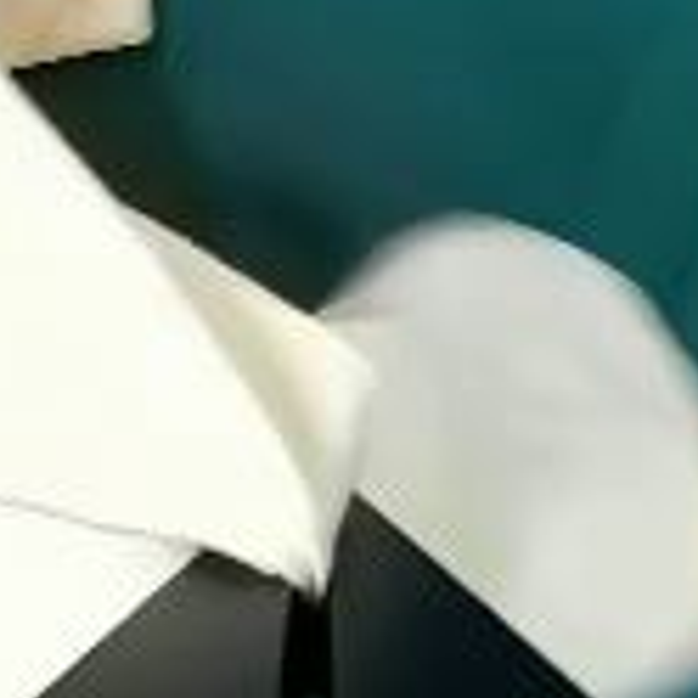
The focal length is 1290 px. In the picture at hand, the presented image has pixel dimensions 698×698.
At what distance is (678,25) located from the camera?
37.7 centimetres

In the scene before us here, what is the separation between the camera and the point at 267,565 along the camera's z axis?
135mm

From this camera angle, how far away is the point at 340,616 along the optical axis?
12.7 centimetres

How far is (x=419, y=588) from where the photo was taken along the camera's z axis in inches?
5.18
